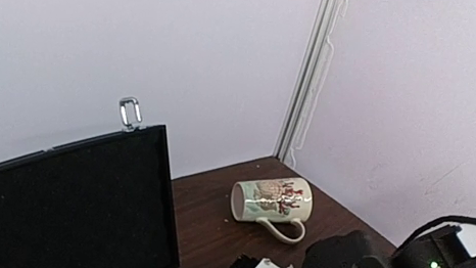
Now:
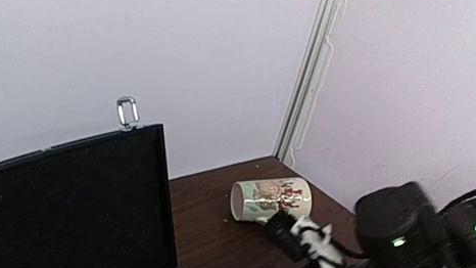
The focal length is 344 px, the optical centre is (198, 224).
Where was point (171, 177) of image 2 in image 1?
[173, 177]
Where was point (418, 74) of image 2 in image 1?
[419, 75]
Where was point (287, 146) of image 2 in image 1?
[288, 146]
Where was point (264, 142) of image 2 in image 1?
[264, 142]
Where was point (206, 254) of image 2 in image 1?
[207, 254]
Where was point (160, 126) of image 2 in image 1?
[163, 127]
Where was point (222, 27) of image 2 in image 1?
[223, 27]
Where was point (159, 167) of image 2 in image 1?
[162, 168]
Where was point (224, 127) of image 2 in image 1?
[225, 127]
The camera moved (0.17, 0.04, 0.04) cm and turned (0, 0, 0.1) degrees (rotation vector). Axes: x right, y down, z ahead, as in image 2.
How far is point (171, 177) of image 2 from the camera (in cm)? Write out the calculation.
Match in image 1: (173, 177)
Lens distortion: small
Without the rotation = (173, 177) rotated by (0, 0, -0.1) degrees = (173, 177)
Parallax in x = 173 - 171 = 2 px, too small to triangulate
Depth by eye: about 75.8 cm
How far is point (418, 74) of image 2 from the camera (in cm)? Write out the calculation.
Match in image 1: (419, 75)
Lens distortion: too large to triangulate
Depth by eye: about 61.1 cm
